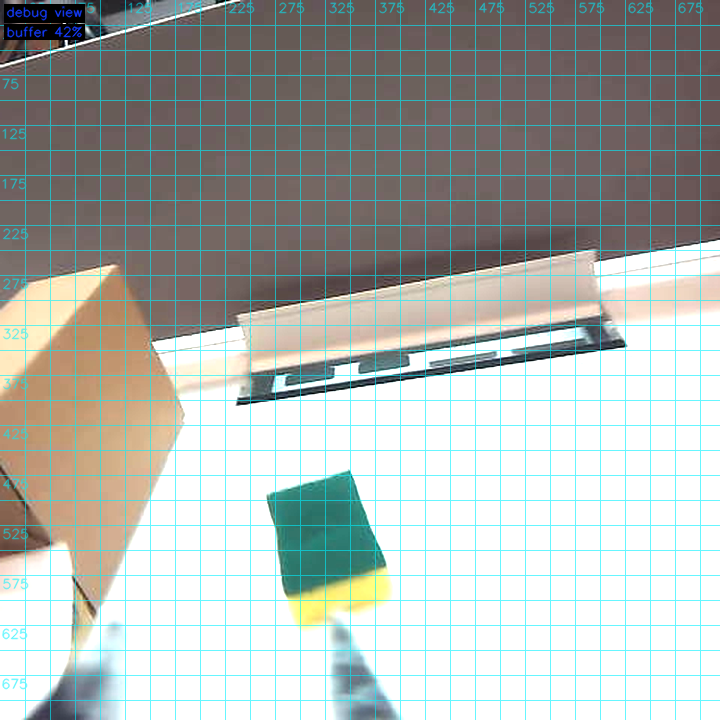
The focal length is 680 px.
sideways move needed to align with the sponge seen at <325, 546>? 2.3cm right
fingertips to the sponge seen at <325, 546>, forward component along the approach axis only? around 26.4cm
